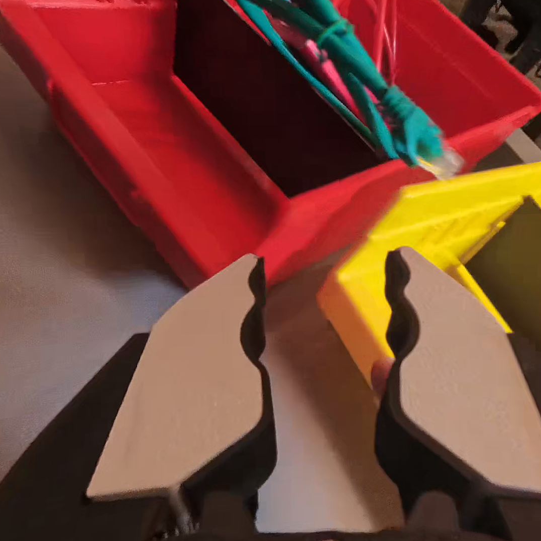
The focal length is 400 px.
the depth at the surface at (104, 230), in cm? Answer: 23.8 cm
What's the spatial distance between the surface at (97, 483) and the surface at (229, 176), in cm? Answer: 23.5 cm
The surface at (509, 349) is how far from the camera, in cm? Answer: 8.0 cm
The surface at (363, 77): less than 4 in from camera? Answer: Nope
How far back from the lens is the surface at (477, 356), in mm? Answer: 80 mm
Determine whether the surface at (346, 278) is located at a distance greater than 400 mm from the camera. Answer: Nope
